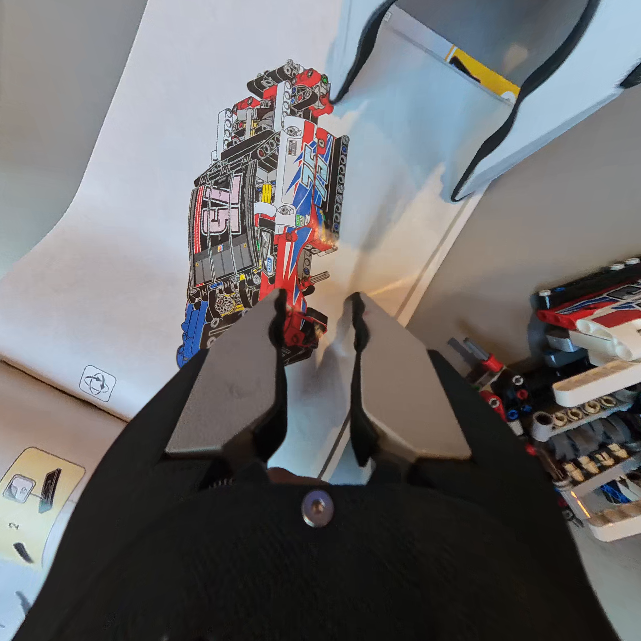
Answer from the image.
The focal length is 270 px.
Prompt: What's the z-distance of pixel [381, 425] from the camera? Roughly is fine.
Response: Maybe 7cm.

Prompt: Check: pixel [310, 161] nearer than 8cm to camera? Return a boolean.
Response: False

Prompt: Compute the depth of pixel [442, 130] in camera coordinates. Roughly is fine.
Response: About 14cm from the camera.

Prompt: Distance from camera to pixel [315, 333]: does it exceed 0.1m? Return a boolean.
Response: True

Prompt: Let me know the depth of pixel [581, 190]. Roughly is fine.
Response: 15cm, roughly.

